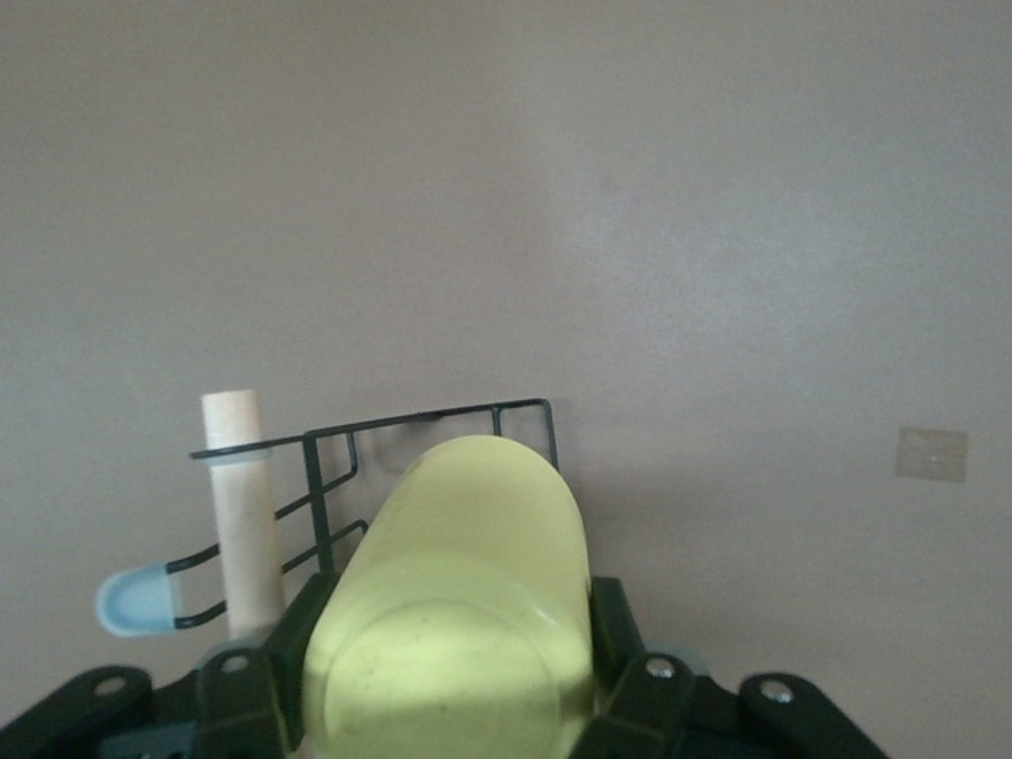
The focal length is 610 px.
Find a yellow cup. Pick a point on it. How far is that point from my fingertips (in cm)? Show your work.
Where the fingertips would meet: pixel (469, 604), depth: about 16.4 cm
Yellow cup: pixel (448, 652), depth: about 11.5 cm
Ahead = object depth - fingertip depth = 11.5 - 16.4 = -4.9 cm
Right of the fingertips: about -0.1 cm
Down from the fingertips: about -0.9 cm
Total distance = sqrt(ahead^2 + right^2 + down^2) = sqrt((-4.9)^2 + (-0.1)^2 + (-0.9)^2) = 5.0 cm
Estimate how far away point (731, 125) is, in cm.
30.1
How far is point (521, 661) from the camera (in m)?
0.115
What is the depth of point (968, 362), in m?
0.282
